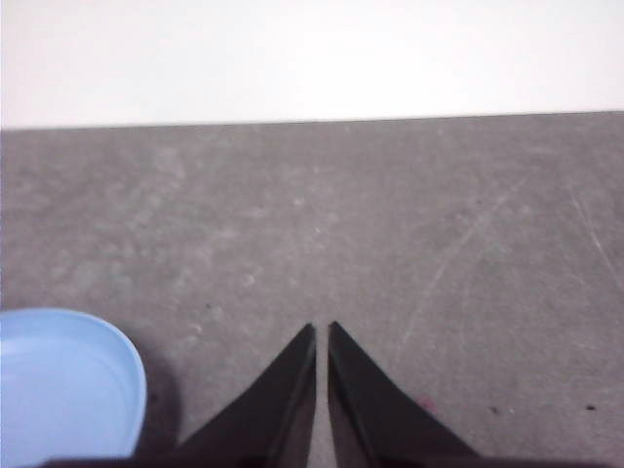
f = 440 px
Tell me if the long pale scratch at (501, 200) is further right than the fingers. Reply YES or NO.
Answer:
YES.
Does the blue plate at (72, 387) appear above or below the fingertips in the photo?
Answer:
Below.
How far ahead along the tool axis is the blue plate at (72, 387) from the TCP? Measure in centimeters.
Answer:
11.3
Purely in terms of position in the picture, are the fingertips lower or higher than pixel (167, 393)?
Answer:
Higher.
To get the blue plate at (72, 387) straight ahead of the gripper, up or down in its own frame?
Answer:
down
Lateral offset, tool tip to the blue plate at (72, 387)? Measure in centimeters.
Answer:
left by 15.1
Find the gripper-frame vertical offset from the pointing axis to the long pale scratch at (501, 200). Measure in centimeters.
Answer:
down by 6.1
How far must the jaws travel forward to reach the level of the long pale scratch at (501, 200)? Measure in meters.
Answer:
0.332
